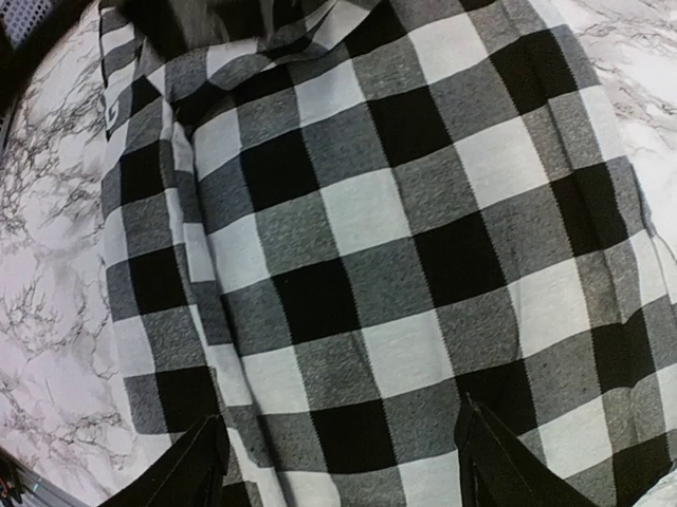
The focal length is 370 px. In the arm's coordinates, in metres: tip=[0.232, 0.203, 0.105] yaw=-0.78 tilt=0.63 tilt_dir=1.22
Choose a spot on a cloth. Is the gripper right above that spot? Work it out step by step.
Cloth: pixel (374, 219)
Spot straight below the gripper: (382, 371)
Error right in the picture ≈ -0.003 m
Error up in the picture ≈ 0.079 m
Picture right, in the arm's axes = (cos(yaw), sin(yaw)) = (cos(-0.78), sin(-0.78)) = (0.711, -0.703)
Picture up, in the arm's axes = (-sin(yaw), cos(yaw)) = (0.703, 0.711)
Move = error right * picture right + error up * picture up = -0.003 * (0.711, -0.703) + 0.079 * (0.703, 0.711) = (0.053, 0.058) m
Goal = tip + move = (0.232, 0.203) + (0.053, 0.058) = (0.285, 0.261) m
Distance to move = sqrt(0.053^2 + 0.058^2) = 0.079 m
Lined up (within 0.02 m)? 0.079 >= 0.02, so no
